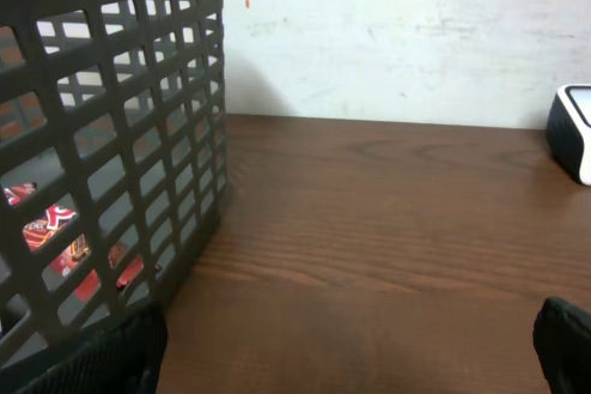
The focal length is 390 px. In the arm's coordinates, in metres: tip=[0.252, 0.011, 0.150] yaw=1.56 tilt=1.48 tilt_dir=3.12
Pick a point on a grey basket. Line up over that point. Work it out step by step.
Grey basket: at (95, 36)
Going straight down, the gripper lands: below the image
Gap right in the image ~ -0.108 m
Gap up in the image ~ 0.107 m
Image right, in the arm's axes = (cos(yaw), sin(yaw)) = (cos(1.56), sin(1.56)) = (0.011, 1.000)
Image up, in the arm's axes = (-sin(yaw), cos(yaw)) = (-1.000, 0.011)
Move = gap right * image right + gap up * image up = -0.108 * (0.011, 1.000) + 0.107 * (-1.000, 0.011) = (-0.108, -0.107) m
New position = tip + move = (0.252, 0.011) + (-0.108, -0.107) = (0.144, -0.096) m
Length of the move = sqrt((-0.108)**2 + (-0.107)**2) = 0.152 m
Lined up before the move (within 0.02 m)? 0.152 >= 0.02, so no
